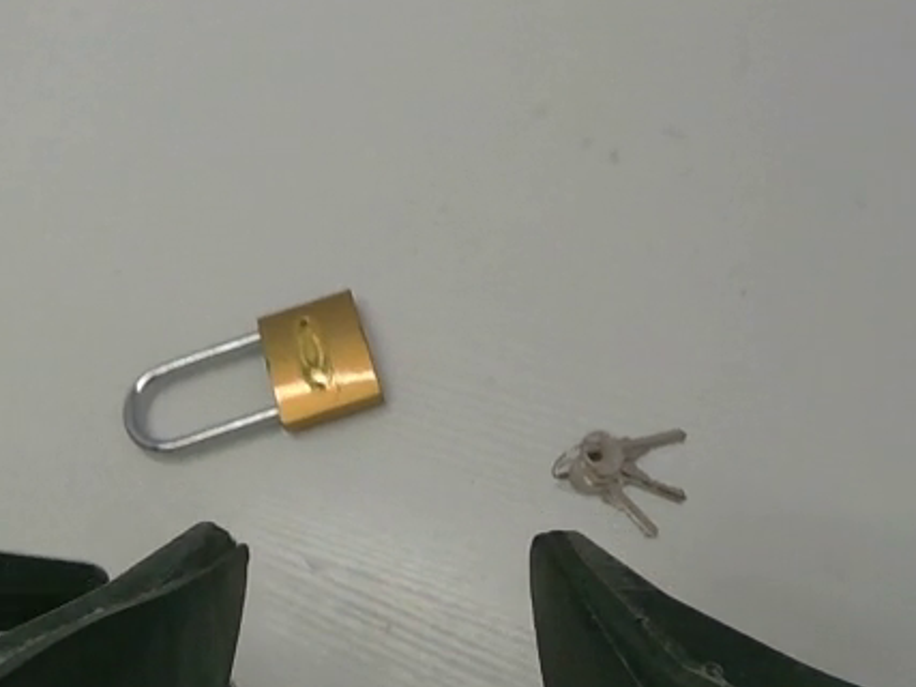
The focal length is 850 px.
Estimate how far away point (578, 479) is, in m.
0.34
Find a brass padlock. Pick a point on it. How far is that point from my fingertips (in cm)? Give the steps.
Where the fingertips would meet: at (383, 544), depth ≈ 14.9 cm
Brass padlock: at (314, 346), depth ≈ 36.9 cm
Ahead = object depth - fingertip depth = 36.9 - 14.9 = 22.0 cm
Right of the fingertips ≈ -3.4 cm
Down from the fingertips ≈ -5.9 cm
Distance = √(ahead² + right² + down²) = √(22.0² + (-3.4)² + (-5.9)²) = 23.0 cm
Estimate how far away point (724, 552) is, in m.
0.32
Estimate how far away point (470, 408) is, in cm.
36.2
